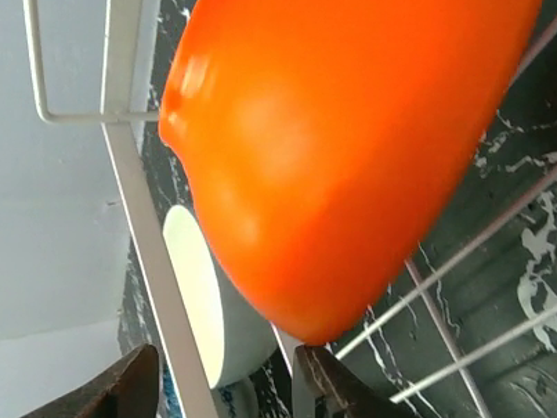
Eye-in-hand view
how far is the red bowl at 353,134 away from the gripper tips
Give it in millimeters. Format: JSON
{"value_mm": 70}
